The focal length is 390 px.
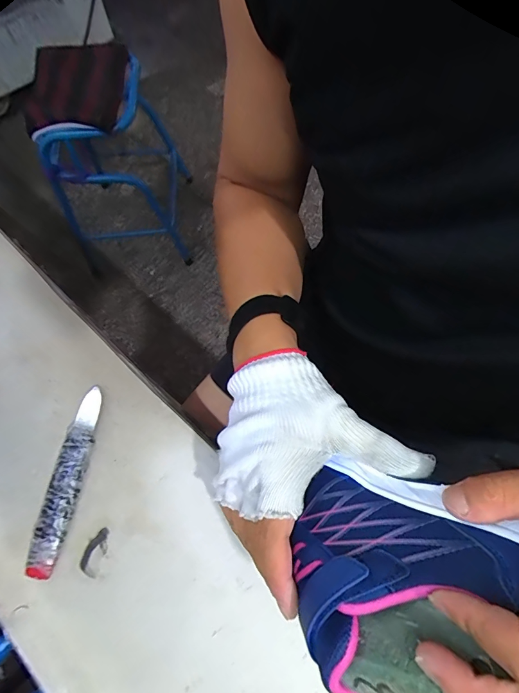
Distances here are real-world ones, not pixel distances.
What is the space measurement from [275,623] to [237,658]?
0.130 feet

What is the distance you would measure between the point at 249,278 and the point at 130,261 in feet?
3.681

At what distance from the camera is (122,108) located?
940 millimetres

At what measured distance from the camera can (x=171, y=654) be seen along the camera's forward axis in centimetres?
31.6

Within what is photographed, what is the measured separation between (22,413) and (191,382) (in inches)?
30.75

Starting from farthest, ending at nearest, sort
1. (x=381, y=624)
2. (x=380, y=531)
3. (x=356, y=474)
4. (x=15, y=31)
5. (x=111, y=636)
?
(x=15, y=31) > (x=111, y=636) > (x=356, y=474) > (x=380, y=531) > (x=381, y=624)

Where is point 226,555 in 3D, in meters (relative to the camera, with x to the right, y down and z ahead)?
(-0.029, 0.186, 0.345)

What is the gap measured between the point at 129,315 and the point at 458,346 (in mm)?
1122

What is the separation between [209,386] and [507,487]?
41.9 cm

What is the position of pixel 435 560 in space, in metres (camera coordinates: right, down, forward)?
(0.093, 0.112, 0.204)

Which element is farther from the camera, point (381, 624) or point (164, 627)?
point (164, 627)

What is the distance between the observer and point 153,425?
0.386m

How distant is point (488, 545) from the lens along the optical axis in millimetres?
200

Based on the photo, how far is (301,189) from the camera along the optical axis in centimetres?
41.9

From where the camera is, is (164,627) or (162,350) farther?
(162,350)

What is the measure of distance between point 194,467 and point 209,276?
3.284 feet

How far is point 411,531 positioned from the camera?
0.220 metres

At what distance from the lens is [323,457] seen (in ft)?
0.877

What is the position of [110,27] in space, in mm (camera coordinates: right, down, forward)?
(-638, -1362, 1654)

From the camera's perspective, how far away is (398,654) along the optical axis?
0.191m

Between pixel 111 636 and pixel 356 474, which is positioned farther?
pixel 111 636

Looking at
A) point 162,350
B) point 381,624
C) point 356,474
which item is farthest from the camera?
point 162,350

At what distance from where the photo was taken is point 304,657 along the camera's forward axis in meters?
0.313
